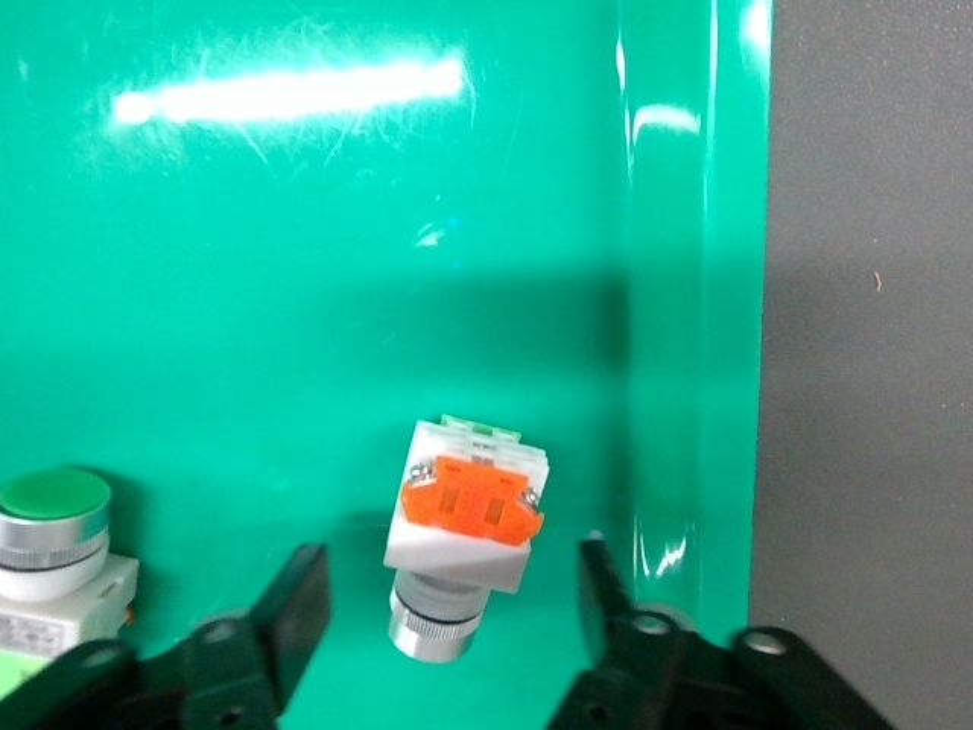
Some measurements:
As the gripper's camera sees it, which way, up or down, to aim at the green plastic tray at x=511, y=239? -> up
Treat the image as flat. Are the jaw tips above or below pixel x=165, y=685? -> above
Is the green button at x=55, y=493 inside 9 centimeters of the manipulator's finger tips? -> no
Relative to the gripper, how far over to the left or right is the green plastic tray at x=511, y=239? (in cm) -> right 1.6 centimeters
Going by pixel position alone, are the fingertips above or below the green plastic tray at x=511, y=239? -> below
